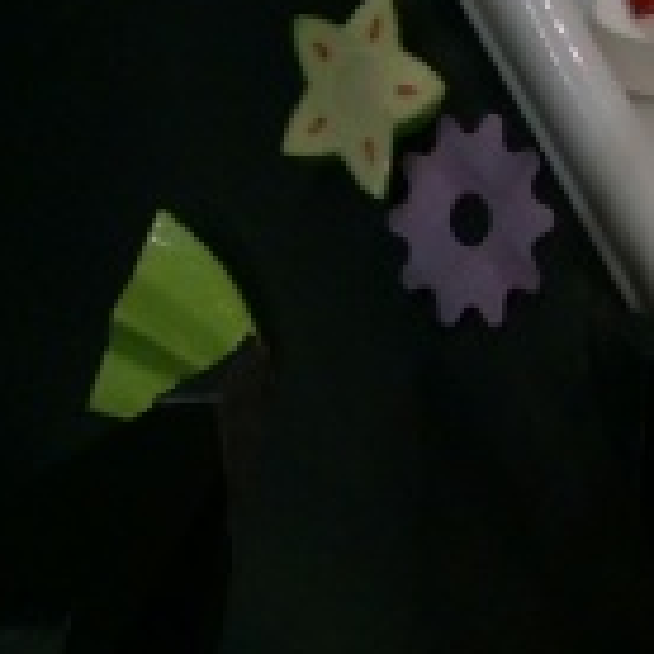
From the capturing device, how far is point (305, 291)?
0.253m

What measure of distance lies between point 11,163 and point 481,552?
19.6cm

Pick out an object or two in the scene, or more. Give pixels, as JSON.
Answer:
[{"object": "purple gear", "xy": [476, 220]}, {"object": "pale yellow star", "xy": [362, 87]}]

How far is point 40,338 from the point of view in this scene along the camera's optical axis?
0.278 meters

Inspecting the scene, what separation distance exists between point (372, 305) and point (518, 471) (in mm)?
62

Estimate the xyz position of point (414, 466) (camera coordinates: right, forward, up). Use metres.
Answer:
(0.029, 0.244, -0.034)

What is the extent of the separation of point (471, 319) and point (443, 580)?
0.207ft

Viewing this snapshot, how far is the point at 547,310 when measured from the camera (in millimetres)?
232

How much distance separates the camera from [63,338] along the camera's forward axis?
276 mm

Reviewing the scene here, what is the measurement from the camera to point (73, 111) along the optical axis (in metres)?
0.276

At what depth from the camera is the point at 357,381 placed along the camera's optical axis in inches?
9.80

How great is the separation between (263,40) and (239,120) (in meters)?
0.023

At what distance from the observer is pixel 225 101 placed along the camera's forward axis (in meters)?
0.261

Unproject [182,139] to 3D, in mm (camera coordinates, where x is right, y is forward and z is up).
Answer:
(-50, 265, 50)

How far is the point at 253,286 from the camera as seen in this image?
0.257 meters
